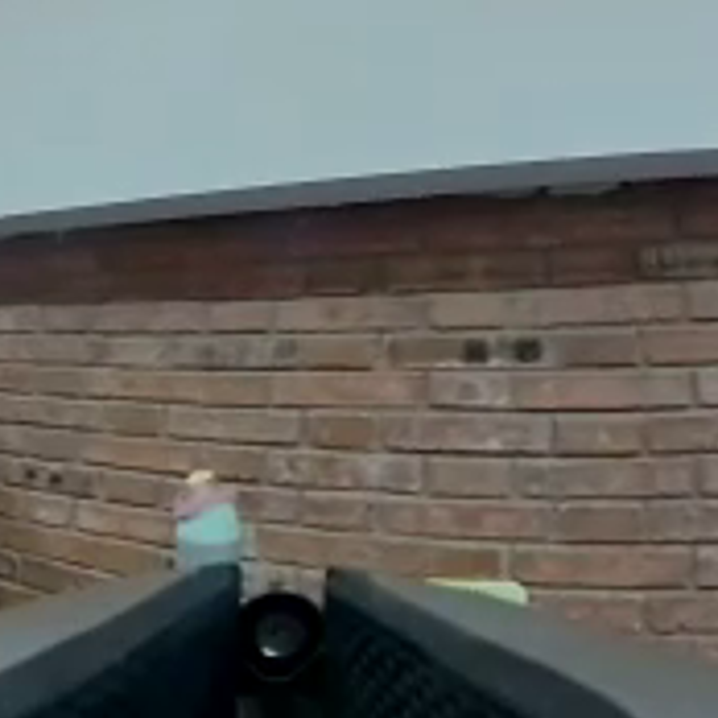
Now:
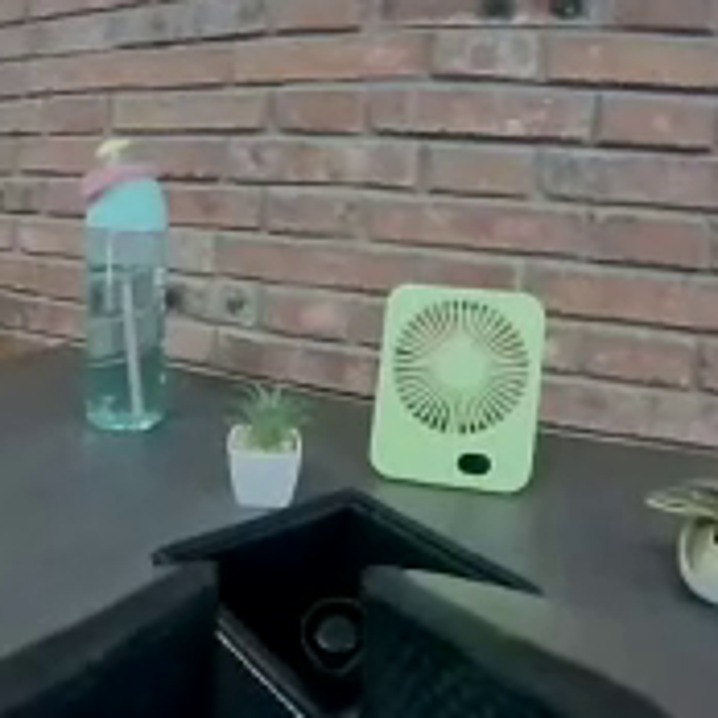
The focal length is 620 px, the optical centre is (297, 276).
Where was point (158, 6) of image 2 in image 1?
[208, 336]
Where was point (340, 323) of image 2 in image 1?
hidden
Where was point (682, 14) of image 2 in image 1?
[612, 353]
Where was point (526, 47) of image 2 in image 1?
[498, 384]
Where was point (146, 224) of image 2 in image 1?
[225, 540]
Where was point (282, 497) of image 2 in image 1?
out of view
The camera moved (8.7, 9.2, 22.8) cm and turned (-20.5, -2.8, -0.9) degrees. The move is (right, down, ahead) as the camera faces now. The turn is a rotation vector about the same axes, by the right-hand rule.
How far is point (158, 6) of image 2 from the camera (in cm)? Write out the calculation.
Match in image 1: (208, 336)
Lens distortion: too large to triangulate
Estimated depth: about 78.7 cm
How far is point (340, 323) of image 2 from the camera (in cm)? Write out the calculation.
Match in image 1: hidden, so can't triangulate
Estimated depth: about 72.3 cm
